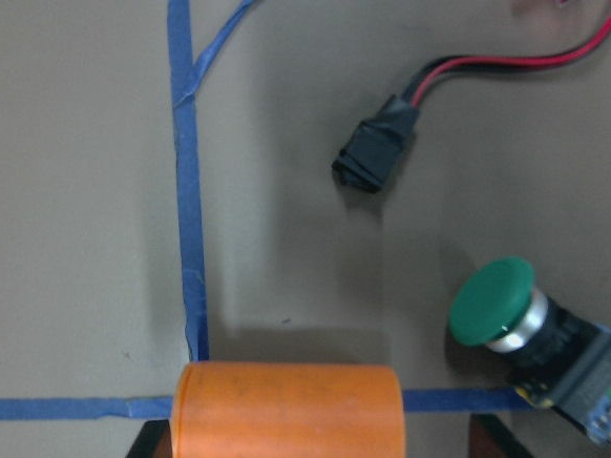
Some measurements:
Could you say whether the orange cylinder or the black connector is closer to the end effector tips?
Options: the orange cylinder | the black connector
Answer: the orange cylinder
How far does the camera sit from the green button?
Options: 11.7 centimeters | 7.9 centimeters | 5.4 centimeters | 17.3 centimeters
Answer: 17.3 centimeters
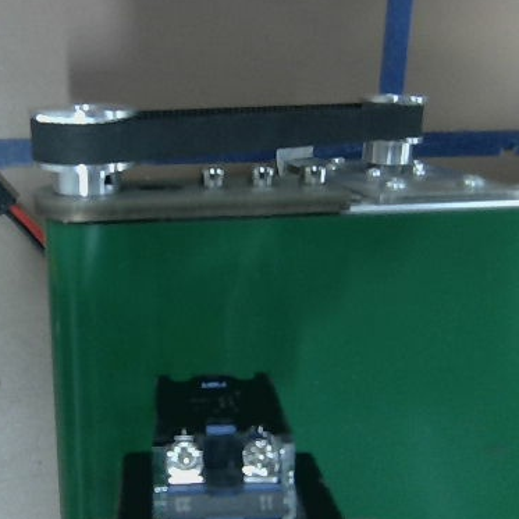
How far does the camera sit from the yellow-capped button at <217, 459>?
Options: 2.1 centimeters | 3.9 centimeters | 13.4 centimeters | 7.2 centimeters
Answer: 13.4 centimeters
